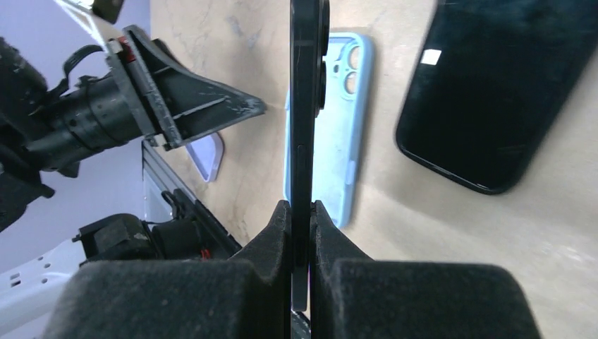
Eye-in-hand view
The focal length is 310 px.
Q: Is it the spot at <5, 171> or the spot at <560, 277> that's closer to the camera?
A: the spot at <560, 277>
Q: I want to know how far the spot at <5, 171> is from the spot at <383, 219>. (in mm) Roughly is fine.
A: 294 millimetres
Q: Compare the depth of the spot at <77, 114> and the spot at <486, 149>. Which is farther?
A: the spot at <77, 114>
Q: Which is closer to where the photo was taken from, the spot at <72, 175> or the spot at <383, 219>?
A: the spot at <383, 219>
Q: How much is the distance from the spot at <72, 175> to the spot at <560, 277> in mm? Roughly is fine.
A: 388 millimetres
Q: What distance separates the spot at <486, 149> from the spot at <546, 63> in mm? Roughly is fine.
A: 45 millimetres
